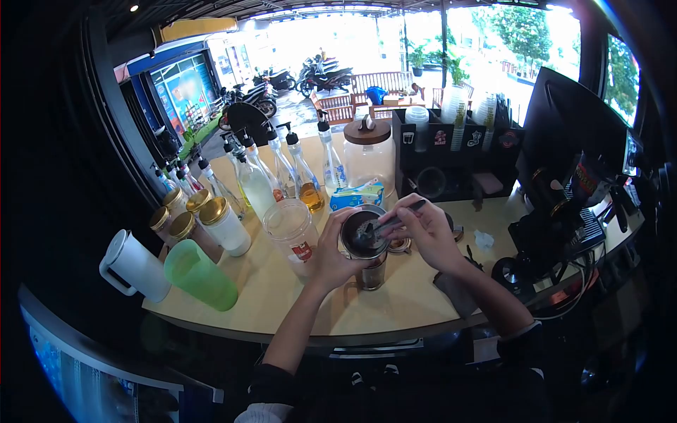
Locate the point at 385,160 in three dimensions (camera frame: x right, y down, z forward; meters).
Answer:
(0.142, -0.190, 0.692)

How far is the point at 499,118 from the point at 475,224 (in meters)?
0.321

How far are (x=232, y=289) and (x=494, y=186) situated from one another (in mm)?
806

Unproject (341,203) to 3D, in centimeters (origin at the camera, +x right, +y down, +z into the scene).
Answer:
(-0.3, -4.0, 56.8)

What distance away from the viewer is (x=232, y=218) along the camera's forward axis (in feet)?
1.679

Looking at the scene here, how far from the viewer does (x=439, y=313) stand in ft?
1.339

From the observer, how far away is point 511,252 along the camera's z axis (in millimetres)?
455

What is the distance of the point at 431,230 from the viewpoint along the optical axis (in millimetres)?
260

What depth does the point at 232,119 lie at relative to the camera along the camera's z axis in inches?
44.47

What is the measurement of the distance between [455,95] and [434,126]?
4.42 inches

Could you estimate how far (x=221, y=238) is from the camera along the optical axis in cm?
51.5

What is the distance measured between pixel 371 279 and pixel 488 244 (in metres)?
0.338

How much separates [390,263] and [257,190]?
1.246ft

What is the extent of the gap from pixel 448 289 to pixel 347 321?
23.5 centimetres

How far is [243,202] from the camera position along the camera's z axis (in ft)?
2.302

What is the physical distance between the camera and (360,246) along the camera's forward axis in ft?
1.168

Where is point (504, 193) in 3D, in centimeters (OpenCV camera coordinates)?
(52.9, -8.3, 56.1)

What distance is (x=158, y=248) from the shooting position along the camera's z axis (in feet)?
1.945
